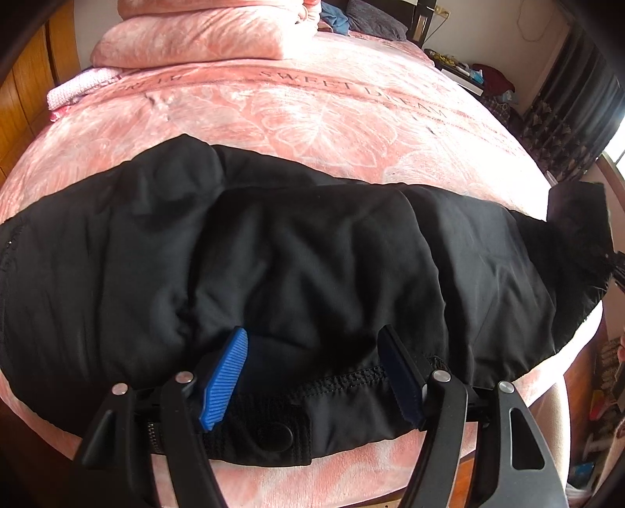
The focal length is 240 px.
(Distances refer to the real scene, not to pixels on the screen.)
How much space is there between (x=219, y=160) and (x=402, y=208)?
0.483 feet

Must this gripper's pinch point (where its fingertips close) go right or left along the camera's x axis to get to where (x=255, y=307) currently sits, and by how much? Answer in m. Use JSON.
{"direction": "left", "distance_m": 0.030}

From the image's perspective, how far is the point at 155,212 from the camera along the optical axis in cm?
13.6

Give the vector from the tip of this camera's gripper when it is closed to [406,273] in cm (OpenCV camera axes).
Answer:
(5.6, -3.0, 0.5)

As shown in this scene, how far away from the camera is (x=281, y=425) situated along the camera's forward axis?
9.5 cm

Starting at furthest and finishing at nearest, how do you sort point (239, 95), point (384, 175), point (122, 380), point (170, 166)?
point (239, 95)
point (384, 175)
point (170, 166)
point (122, 380)

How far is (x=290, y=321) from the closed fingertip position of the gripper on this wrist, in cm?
1.4

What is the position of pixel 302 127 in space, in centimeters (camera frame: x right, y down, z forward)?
(-1.3, -17.6, 26.8)

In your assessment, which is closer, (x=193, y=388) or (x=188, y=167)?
(x=193, y=388)

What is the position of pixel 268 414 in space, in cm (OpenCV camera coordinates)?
(-2.1, 7.2, 10.0)

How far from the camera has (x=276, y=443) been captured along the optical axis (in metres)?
0.090

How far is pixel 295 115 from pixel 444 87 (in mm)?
725

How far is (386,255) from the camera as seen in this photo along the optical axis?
5.37 inches

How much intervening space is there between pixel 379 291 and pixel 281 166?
0.124 meters

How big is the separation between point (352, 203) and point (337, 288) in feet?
0.182

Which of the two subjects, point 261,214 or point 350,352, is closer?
point 350,352

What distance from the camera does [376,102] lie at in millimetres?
354

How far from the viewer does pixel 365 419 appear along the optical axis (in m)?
0.107

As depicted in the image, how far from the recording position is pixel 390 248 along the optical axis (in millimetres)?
137

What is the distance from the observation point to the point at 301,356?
119mm

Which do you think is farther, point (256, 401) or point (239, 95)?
point (239, 95)

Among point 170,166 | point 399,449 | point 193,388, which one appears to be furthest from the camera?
point 170,166

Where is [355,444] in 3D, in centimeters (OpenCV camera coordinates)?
(2.4, 9.9, 10.5)

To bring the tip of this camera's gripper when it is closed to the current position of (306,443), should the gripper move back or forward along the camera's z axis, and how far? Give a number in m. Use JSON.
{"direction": "back", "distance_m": 0.038}

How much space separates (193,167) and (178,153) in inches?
0.81

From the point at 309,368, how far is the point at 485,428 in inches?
3.49

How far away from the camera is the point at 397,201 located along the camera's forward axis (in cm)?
15.1
